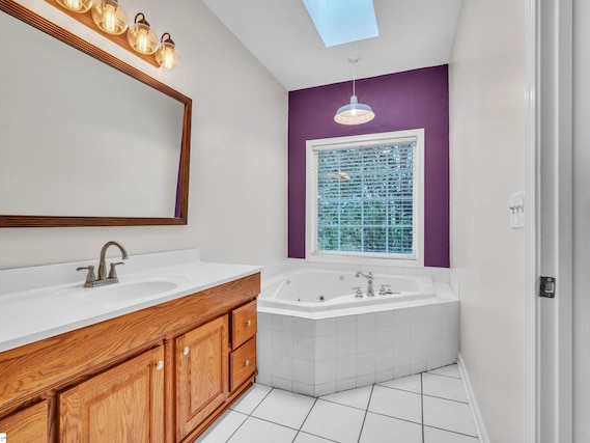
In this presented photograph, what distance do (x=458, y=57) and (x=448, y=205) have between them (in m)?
1.29

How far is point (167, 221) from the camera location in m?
1.82

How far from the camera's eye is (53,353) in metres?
0.86

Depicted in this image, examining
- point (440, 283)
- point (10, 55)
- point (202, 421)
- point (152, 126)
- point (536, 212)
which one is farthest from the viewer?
point (440, 283)

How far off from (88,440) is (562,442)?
56.8 inches

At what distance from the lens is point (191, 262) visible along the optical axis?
197cm

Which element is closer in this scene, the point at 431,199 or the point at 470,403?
the point at 470,403

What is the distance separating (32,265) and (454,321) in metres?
2.59

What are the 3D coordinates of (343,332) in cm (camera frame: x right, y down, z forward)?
(33, 74, 192)

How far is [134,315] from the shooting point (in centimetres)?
109

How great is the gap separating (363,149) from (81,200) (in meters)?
2.62

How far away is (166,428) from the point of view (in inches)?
49.6

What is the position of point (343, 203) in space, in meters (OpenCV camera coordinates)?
(0.57, -0.20, 3.29)

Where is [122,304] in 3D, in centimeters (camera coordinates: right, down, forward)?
(-61, 29, 105)

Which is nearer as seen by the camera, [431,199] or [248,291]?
[248,291]

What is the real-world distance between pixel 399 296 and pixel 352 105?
5.17ft

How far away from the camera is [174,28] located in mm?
1894

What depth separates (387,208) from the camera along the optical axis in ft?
10.2

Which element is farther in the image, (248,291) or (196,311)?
(248,291)

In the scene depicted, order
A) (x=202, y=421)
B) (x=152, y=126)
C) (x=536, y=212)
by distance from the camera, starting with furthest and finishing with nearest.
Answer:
(x=152, y=126) → (x=202, y=421) → (x=536, y=212)

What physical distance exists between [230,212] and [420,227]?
6.21 ft

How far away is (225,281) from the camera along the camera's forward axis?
1534mm

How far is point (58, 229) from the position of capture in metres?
1.34
